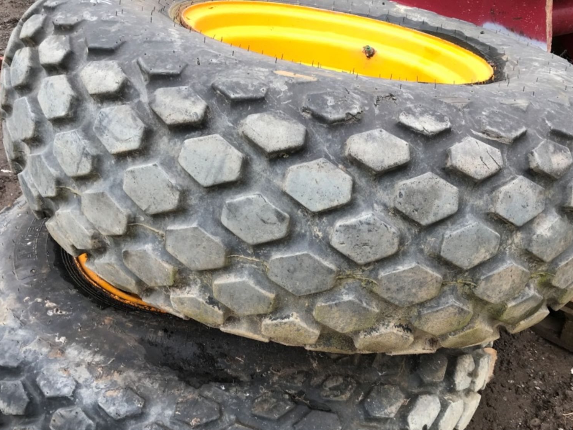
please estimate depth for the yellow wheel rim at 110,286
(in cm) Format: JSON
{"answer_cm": 105.6}
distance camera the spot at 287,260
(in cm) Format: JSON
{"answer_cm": 75.1}
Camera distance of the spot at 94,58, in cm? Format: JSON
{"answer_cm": 81.3}
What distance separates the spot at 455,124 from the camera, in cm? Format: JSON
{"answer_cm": 77.0}
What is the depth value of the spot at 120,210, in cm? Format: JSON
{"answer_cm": 78.1}
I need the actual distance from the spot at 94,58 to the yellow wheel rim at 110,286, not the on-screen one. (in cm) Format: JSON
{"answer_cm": 34.4}
